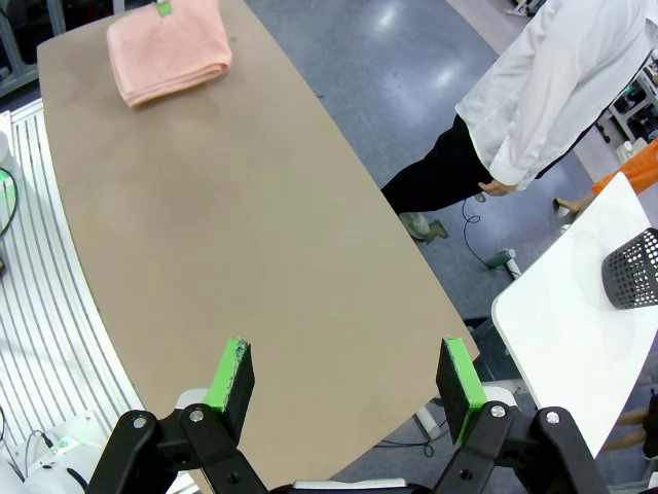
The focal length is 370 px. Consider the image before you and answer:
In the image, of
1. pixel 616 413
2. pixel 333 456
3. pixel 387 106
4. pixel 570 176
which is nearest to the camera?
pixel 333 456

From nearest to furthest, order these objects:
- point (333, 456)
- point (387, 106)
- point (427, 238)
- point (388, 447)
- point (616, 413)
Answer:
point (333, 456) → point (616, 413) → point (388, 447) → point (427, 238) → point (387, 106)

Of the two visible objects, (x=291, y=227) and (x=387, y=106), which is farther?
(x=387, y=106)

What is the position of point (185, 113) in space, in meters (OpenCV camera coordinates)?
(-0.304, -0.291, 0.705)

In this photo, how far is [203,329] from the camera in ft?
1.910

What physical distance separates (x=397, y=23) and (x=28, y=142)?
8.716 feet

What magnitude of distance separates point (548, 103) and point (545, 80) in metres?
0.056

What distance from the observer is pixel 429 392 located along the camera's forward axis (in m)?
0.660

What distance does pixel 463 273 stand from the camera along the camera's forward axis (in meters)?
1.861

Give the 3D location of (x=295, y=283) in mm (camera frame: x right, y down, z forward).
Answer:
(-62, 54, 656)

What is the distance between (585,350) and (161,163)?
3.707 feet

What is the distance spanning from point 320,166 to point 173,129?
1.035ft

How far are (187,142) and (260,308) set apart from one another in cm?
36.0

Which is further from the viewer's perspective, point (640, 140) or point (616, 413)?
point (640, 140)

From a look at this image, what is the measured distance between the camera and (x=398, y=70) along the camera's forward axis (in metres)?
2.258

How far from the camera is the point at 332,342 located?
2.101 feet

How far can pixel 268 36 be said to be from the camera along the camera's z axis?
0.849 m

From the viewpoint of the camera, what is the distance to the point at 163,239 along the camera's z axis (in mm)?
611

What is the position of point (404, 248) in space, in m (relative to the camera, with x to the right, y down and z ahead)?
(0.150, -0.009, 0.748)

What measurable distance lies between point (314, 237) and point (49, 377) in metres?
0.616

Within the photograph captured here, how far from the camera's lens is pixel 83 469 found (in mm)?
434

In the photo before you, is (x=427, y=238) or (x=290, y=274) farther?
(x=427, y=238)

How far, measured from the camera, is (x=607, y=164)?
2.925 meters
